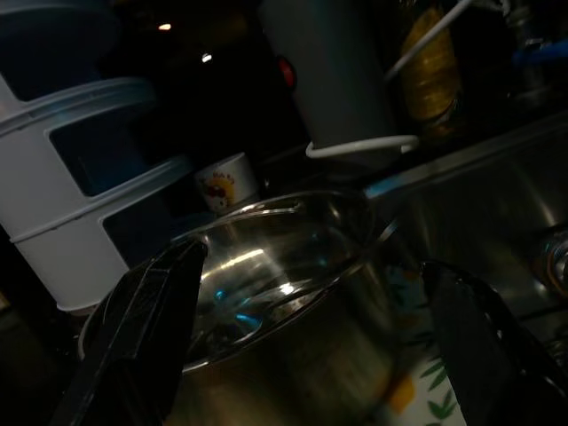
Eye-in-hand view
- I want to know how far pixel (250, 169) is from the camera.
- approximately 55.0 cm
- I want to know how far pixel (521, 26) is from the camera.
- approximately 45.4 cm
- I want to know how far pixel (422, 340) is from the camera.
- approximately 16.5 cm
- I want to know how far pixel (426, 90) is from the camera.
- approximately 51.3 cm
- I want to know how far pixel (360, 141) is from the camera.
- approximately 42.9 cm
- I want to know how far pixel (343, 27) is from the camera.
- approximately 42.1 cm
